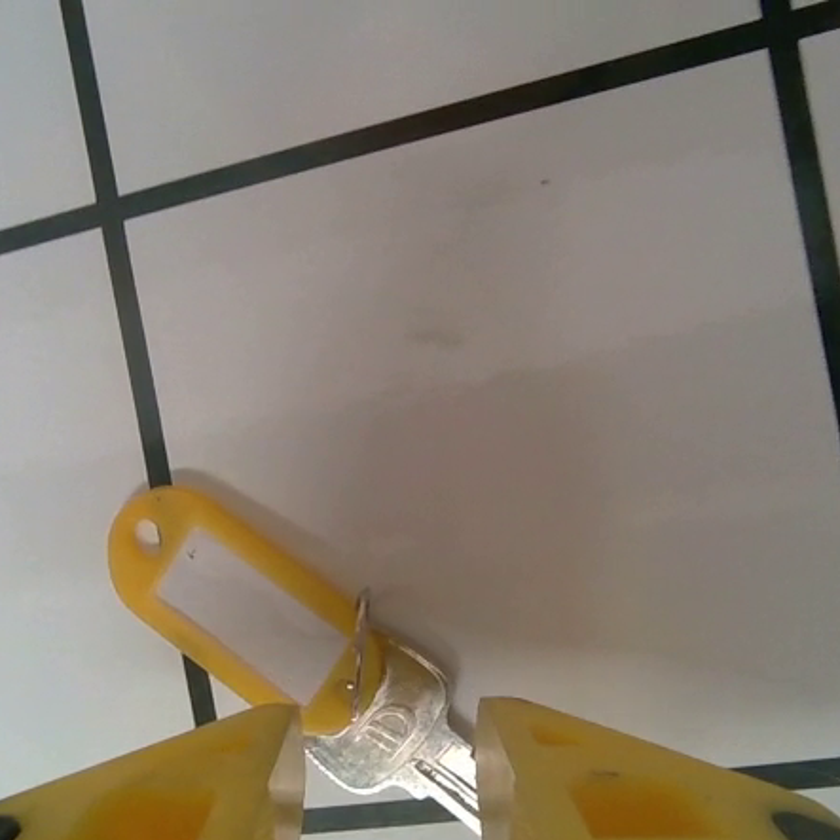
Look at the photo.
In the camera image, which side of the yellow tag at (x=226, y=600) is the gripper on: left or right?
Answer:
right
In relation to the key at (x=393, y=713), is the yellow tag at (x=226, y=600) right or left in the image?
Answer:
left
